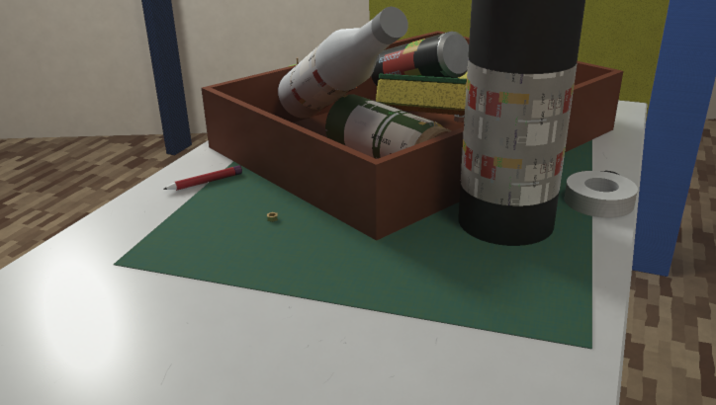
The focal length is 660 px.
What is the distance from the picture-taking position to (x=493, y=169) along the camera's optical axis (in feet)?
1.828

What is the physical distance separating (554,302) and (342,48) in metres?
0.323

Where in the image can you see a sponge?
(422, 93)

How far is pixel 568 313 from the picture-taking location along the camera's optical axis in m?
0.497

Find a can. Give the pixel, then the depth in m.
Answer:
(425, 57), 0.762 m

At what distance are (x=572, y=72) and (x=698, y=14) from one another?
157.6 centimetres

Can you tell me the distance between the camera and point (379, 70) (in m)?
0.832

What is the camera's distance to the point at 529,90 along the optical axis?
519mm

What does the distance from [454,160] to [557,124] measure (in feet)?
0.386

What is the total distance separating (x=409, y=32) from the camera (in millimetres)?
1257

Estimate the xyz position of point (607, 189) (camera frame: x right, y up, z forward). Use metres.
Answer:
(0.249, 0.013, 0.662)

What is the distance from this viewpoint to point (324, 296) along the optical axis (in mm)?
520

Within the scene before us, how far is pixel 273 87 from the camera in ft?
2.695

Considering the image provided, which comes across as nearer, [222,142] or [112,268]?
[112,268]

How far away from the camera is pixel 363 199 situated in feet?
1.939

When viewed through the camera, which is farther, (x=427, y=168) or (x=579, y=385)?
(x=427, y=168)

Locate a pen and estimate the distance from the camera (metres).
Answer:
(205, 178), 0.704 metres

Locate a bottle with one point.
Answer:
(339,64)

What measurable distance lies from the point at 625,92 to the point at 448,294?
0.792 metres

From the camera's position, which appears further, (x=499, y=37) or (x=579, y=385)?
(x=499, y=37)

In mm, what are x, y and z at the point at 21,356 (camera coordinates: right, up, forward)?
(-238, -109, 464)
